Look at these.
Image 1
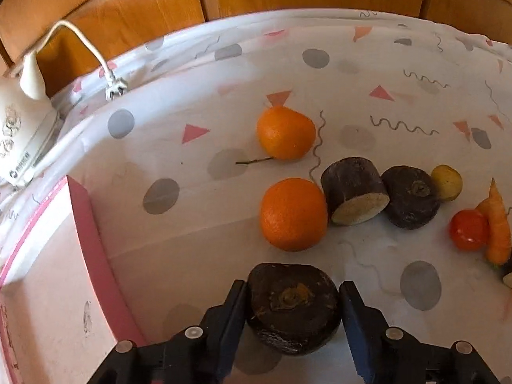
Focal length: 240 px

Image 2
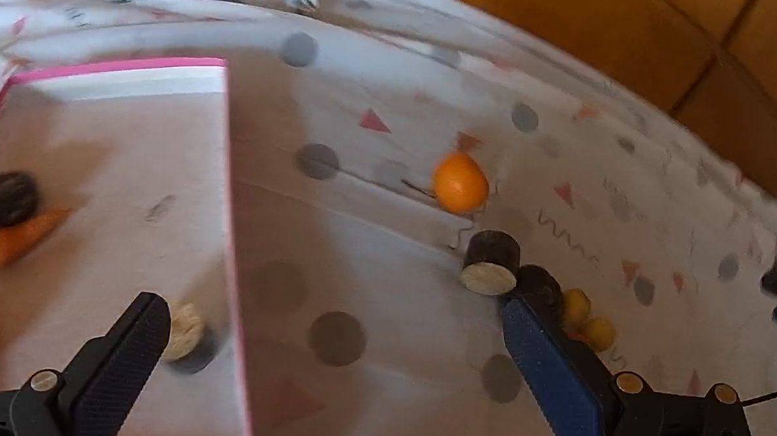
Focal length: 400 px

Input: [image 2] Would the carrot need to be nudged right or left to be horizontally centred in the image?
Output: Right
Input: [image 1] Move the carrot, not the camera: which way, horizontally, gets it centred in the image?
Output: Left
